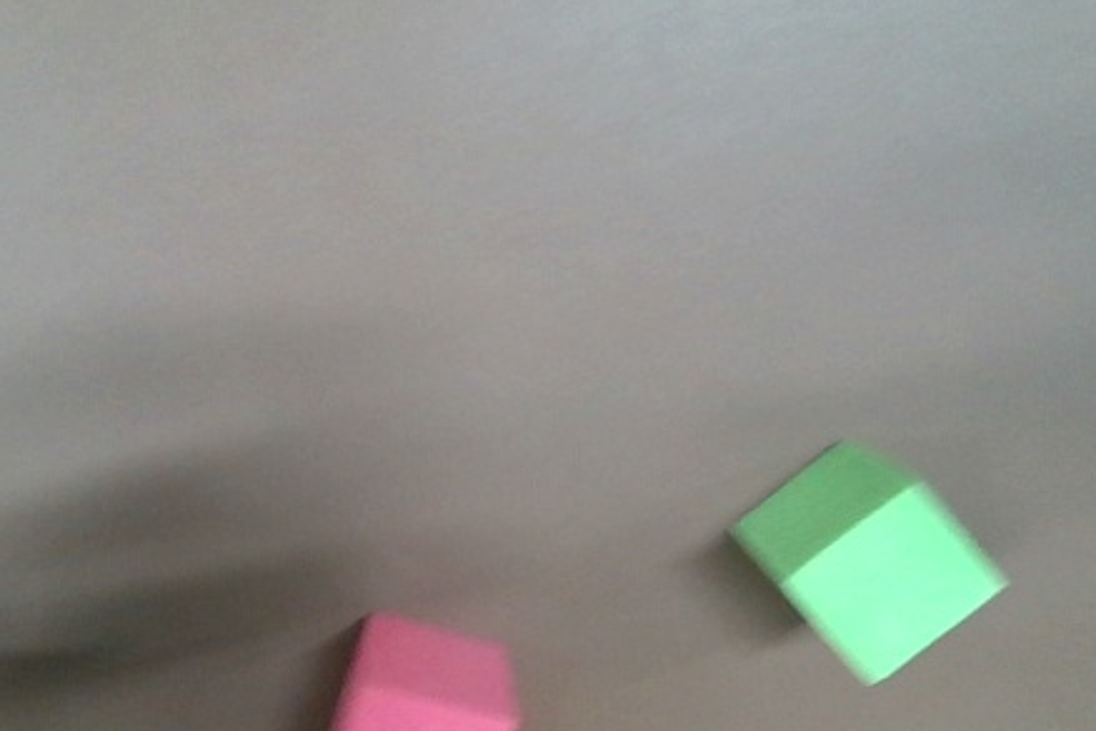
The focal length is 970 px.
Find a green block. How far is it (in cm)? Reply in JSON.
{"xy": [857, 539], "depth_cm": 34.7}
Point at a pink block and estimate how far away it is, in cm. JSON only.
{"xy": [426, 714], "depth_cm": 35.7}
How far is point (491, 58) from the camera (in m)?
0.351
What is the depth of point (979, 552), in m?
0.417
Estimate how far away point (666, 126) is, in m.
0.361
